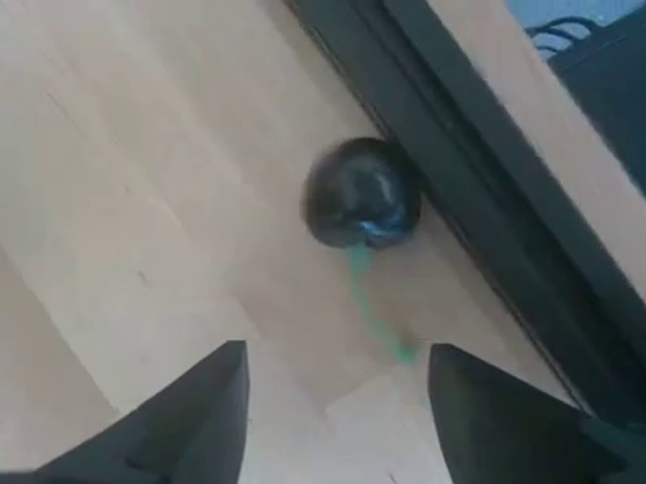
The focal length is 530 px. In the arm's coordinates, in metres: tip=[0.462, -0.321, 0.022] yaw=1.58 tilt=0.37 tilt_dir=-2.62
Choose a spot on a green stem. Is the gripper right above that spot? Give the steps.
Green stem: at (367, 304)
Spot straight below the gripper: (341, 369)
Gap right in the picture ≈ 0.006 m
Gap up in the picture ≈ 0.015 m
Picture right, in the arm's axes = (cos(yaw), sin(yaw)) = (cos(1.58), sin(1.58)) = (-0.009, 1.000)
Picture up, in the arm's axes = (-sin(yaw), cos(yaw)) = (-1.000, -0.009)
Move = gap right × picture right + gap up × picture up = 0.006 × (-0.009, 1.000) + 0.015 × (-1.000, -0.009) = (-0.015, 0.006) m
Goal = tip + move = (0.462, -0.321) + (-0.015, 0.006) = (0.447, -0.315) m
Distance to move = √((-0.015)² + 0.006²) = 0.016 m
Lined up (within 0.02 m)? 0.016 < 0.02, so yes
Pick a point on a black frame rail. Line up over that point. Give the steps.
Black frame rail: at (501, 213)
Spot straight below the gripper: (341, 369)
Gap right in the picture ≈ 0.032 m
Gap up in the picture ≈ 0.035 m
Picture right, in the arm's axes = (cos(yaw), sin(yaw)) = (cos(1.58), sin(1.58)) = (-0.009, 1.000)
Picture up, in the arm's axes = (-sin(yaw), cos(yaw)) = (-1.000, -0.009)
Move = gap right × picture right + gap up × picture up = 0.032 × (-0.009, 1.000) + 0.035 × (-1.000, -0.009) = (-0.035, 0.032) m
Goal = tip + move = (0.462, -0.321) + (-0.035, 0.032) = (0.427, -0.289) m
Distance to move = √((-0.035)² + 0.032²) = 0.047 m
Lined up already (within 0.02 m)? 0.047 ≥ 0.02, so no
